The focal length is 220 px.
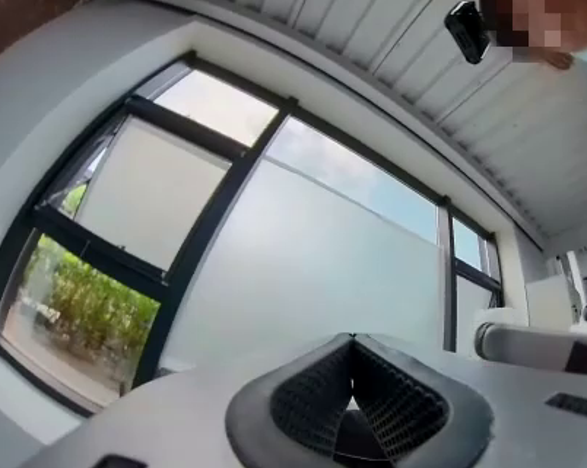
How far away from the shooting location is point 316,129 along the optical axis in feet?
5.521

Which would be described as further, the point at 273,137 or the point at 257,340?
the point at 273,137

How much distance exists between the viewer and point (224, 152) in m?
1.323

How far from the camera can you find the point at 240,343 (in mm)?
1033

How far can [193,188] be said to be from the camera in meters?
1.255

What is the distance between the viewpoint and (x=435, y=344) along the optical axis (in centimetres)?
129.8

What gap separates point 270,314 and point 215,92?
5.380 ft

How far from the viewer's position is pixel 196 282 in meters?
1.078

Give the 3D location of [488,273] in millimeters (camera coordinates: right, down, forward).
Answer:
(2046, 463, 1776)

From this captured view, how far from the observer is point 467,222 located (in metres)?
1.910

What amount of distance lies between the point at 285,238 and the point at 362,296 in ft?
1.941

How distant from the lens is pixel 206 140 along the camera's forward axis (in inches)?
51.67

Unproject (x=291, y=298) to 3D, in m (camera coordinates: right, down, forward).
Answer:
(-0.018, 0.343, 1.179)

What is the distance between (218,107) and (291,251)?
1196 mm

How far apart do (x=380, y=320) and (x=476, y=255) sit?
155.8 centimetres

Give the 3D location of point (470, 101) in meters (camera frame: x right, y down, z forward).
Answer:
(1.360, -1.080, 1.219)

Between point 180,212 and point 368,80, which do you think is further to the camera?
point 368,80

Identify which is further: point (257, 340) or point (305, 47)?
point (305, 47)

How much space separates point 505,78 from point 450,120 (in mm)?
586

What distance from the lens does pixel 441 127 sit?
1.544 m

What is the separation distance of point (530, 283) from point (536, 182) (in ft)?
3.599
